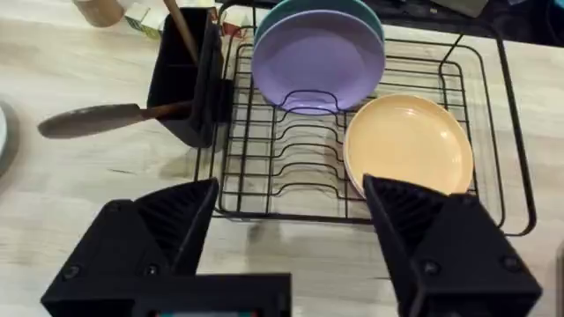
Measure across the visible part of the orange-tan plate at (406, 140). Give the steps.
Actual size ≈ 17.7 cm
Edge pixels: (344, 145), (469, 143)
Size in pixels = √((469 − 344)² + (145 − 143)²) = 125 px
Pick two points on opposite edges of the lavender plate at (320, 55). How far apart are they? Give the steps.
Actual size ≈ 17.3 cm
Edge pixels: (252, 62), (384, 62)
Size in pixels = 384 − 252 = 132 px
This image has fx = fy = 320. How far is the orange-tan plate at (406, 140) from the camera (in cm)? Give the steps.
Distance from the camera = focal length × actual size / size in pixels = 320 × 17.7 / 125 = 45.3 cm
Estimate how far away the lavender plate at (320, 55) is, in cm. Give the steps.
Distance from the camera = focal length × actual size / size in pixels = 320 × 17.3 / 132 = 41.9 cm
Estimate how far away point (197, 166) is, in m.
0.45
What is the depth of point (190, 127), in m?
0.36
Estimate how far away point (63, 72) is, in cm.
50.2
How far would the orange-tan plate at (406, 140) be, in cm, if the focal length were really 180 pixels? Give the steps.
Distance from the camera = focal length × actual size / size in pixels = 180 × 17.7 / 125 = 25.5 cm
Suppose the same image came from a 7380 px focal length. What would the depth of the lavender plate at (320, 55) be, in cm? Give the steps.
Distance from the camera = focal length × actual size / size in pixels = 7380 × 17.3 / 132 = 967.2 cm
